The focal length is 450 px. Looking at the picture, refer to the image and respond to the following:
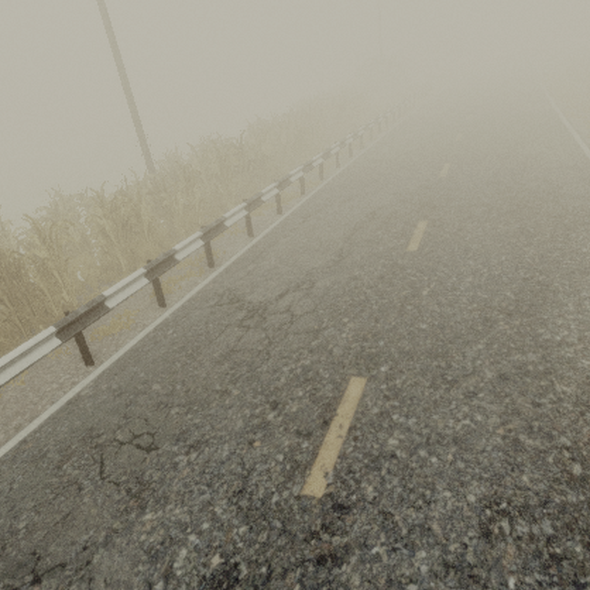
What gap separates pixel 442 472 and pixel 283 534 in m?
1.46

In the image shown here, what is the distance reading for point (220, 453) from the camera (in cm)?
419

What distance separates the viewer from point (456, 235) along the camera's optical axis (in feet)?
29.9

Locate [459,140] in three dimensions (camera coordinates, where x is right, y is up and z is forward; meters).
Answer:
(5.99, 5.57, 18.53)

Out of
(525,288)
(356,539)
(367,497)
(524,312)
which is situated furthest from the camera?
(525,288)

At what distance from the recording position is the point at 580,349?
17.5 feet

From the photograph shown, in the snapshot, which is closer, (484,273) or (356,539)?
(356,539)

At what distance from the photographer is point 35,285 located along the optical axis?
7.68m

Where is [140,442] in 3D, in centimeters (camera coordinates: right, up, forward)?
(-164, -157, 448)

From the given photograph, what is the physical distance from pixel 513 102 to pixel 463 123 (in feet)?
22.6

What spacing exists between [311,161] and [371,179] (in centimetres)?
193

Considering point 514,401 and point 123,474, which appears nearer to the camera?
point 123,474

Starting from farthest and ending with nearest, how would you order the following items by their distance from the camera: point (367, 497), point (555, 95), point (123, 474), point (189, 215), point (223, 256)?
point (555, 95), point (189, 215), point (223, 256), point (123, 474), point (367, 497)

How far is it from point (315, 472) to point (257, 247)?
6.97m

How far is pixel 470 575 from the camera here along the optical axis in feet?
9.65

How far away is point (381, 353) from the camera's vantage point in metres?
5.55

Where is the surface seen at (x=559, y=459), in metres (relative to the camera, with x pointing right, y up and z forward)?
(2.19, -1.39, 3.85)

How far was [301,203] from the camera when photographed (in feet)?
44.1

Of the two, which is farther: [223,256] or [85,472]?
[223,256]

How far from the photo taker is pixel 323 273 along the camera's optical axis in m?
8.17
